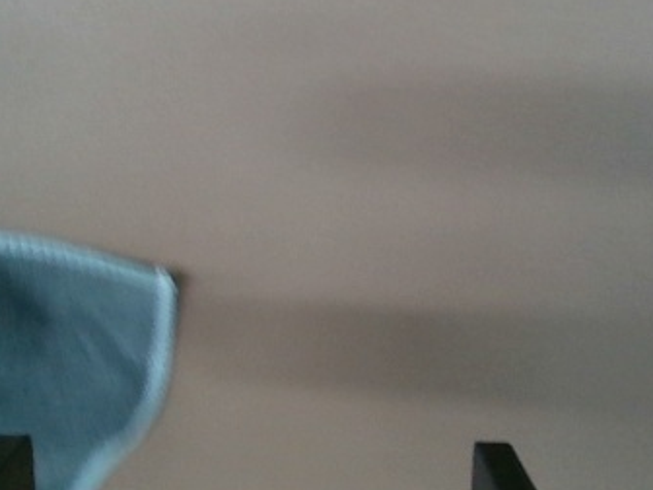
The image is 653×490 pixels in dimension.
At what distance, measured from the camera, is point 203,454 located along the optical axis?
0.981 feet

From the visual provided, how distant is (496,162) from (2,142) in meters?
0.174

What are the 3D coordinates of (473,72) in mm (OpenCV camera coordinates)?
(49, -58, 251)

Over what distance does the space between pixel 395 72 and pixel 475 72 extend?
0.027m

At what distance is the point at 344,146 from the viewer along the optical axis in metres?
0.260

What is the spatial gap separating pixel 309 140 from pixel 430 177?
4.4 cm

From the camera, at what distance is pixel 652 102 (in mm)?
252

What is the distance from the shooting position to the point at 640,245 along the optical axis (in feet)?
0.880

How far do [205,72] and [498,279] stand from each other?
0.127 metres

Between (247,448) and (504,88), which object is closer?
(504,88)

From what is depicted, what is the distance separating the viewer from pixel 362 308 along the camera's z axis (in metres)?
0.279

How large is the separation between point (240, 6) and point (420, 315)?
12.7 centimetres

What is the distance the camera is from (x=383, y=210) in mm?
267

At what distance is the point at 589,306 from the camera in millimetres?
276

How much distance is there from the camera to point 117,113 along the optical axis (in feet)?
0.847

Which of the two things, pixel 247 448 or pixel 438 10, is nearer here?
pixel 438 10

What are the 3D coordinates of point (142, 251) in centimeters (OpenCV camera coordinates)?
(-6.7, 0.2, 27.4)

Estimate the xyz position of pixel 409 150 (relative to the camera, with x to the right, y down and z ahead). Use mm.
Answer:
(29, -33, 260)

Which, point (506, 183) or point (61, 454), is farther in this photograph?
point (61, 454)

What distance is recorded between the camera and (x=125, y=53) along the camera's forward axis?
0.251 m

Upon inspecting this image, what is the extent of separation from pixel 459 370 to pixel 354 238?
0.212 ft
